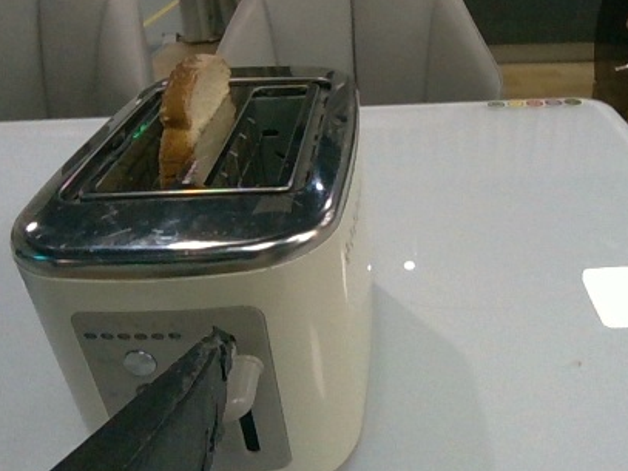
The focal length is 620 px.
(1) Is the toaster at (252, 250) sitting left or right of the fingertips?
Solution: Left.
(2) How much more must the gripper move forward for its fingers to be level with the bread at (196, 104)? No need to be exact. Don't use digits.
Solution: Twenty-five centimetres.
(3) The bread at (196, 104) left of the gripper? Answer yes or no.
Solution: Yes.
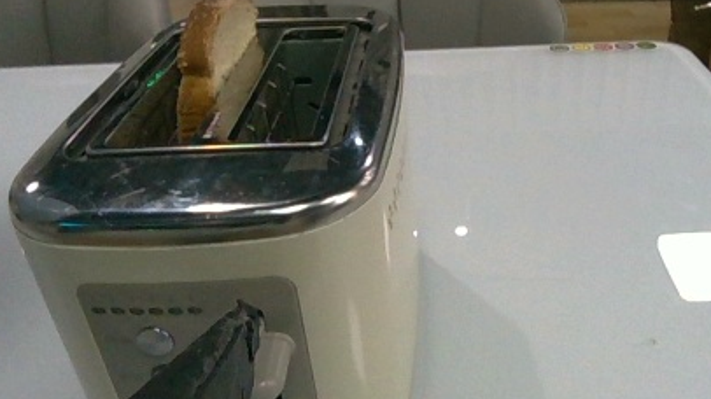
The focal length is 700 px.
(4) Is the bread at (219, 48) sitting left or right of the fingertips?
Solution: Left.
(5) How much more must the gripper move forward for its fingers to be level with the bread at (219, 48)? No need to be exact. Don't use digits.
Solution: Twenty-five centimetres.
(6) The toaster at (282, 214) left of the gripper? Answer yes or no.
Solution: Yes.
